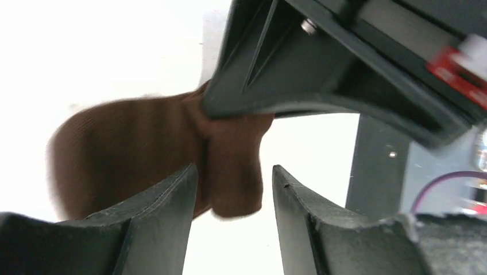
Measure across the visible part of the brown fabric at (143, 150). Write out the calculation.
True size ≈ 11.2 cm
Edge pixels: (50, 151), (258, 149)
Apparent size = √((258 - 50)² + (151 - 149)²) = 208 px
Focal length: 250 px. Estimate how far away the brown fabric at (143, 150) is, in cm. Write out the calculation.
Distance from the camera = focal length · true size / apparent size = 250 · 11.2 / 208 = 13.5 cm
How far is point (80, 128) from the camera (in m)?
0.13
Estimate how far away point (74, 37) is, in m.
0.12
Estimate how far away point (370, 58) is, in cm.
7.4
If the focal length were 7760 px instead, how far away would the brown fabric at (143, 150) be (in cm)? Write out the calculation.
Distance from the camera = focal length · true size / apparent size = 7760 · 11.2 / 208 = 417.8 cm
